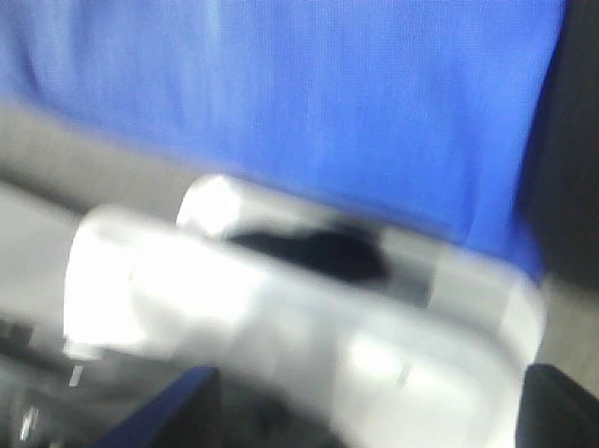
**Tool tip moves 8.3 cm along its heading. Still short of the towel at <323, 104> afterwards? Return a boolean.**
true

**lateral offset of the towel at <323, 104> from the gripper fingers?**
0.7 in left

